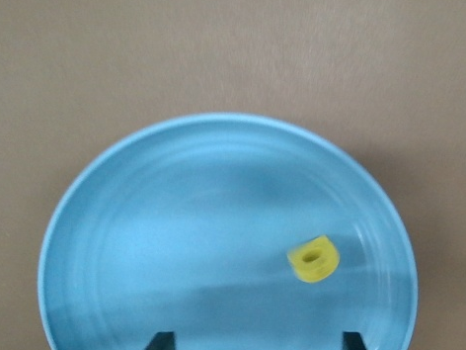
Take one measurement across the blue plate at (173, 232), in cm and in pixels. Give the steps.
Real size ~ 19.2 cm
Edge pixels: (39, 274), (416, 274)
Apparent size = 416 - 39 = 377 px
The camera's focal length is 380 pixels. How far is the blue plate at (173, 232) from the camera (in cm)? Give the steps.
Distance = focal length * real size / apparent size = 380 * 19.2 / 377 = 19.4 cm
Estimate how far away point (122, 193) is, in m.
0.200
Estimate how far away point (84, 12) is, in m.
0.189
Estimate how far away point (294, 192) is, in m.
0.205
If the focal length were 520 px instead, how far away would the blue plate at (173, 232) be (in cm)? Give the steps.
Distance = focal length * real size / apparent size = 520 * 19.2 / 377 = 26.5 cm
